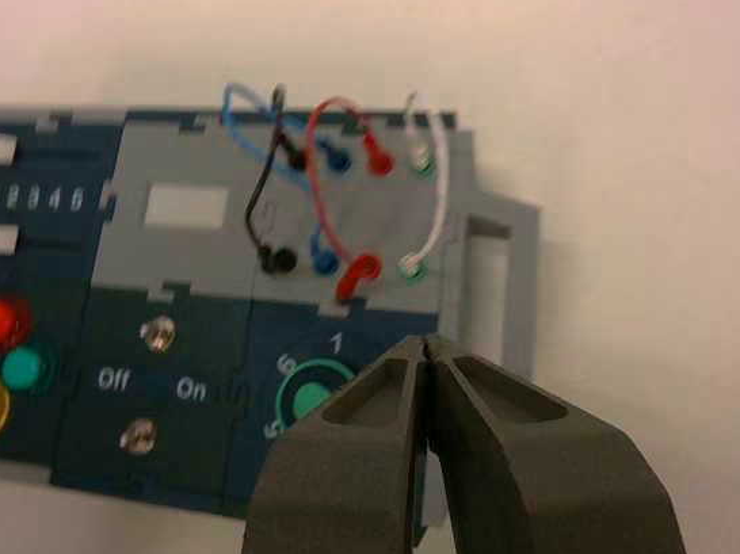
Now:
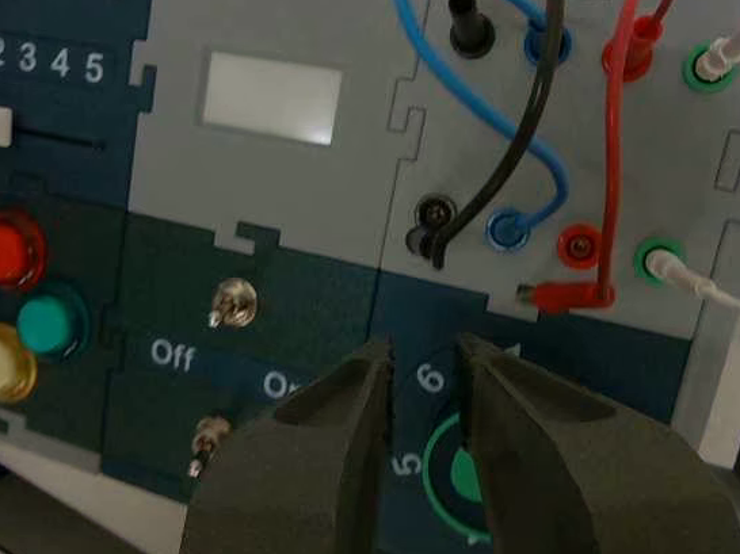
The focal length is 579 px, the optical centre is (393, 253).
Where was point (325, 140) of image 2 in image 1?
[219, 226]
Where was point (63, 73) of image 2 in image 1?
[55, 206]
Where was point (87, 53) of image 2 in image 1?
[72, 193]
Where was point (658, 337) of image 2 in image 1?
[417, 315]
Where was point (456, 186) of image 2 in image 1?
[296, 240]
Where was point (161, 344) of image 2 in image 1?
[106, 371]
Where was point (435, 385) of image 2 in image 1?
[289, 368]
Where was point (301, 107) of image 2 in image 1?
[204, 210]
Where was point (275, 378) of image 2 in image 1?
[185, 382]
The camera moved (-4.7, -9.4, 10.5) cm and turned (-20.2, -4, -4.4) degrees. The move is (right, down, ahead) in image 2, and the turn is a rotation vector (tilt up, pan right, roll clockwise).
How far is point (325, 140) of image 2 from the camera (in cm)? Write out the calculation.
Same point in image 1: (219, 226)
Lens distortion: small
Without the rotation = (219, 226) rotated by (20.2, 4, 4.4) degrees = (260, -2)
Disparity in y = -2 - 140 = -142 px
Pixels from centre = -2 - 253 = -255 px
Depth = (focal length · move down - pixels from centre · move ahead) / disparity = (579 · (-9.4) - (-255) · 10.5) / (-142) = (-5442.6 - (-2677.5)) / (-142) = -2765.1 / (-142) = 19.5 cm
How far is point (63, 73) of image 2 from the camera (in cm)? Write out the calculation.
Same point in image 1: (55, 206)
Lens distortion: small
Without the rotation = (55, 206) rotated by (20.2, 4, 4.4) degrees = (89, -36)
Disparity in y = -36 - 73 = -109 px
Pixels from centre = -36 - 253 = -289 px
Depth = (focal length · move down - pixels from centre · move ahead) / disparity = (579 · (-9.4) - (-289) · 10.5) / (-109) = (-5442.6 - (-3034.5)) / (-109) = -2408.1 / (-109) = 22.1 cm
